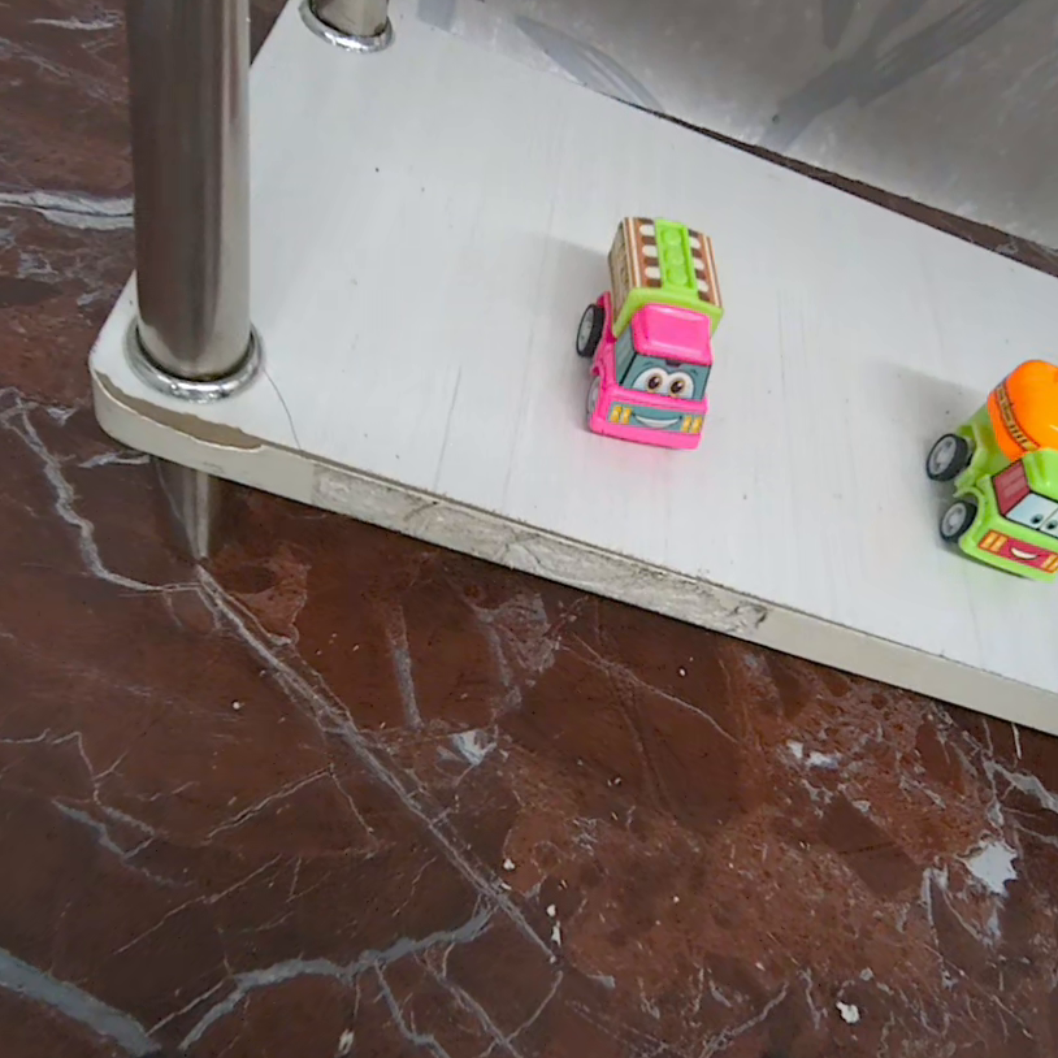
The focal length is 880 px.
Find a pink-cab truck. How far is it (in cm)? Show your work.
Position in the image: (644, 328)
Edges: (631, 440), (665, 219)
Apparent span = √((665 - 631)² + (440 - 219)²) = 224 px
Actual span ≈ 5.5 cm
Depth = focal length · actual span / apparent span = 880 · 5.5 / 224 = 21.6 cm
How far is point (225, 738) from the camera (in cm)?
23.1
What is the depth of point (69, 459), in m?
0.260
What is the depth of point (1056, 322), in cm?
33.3
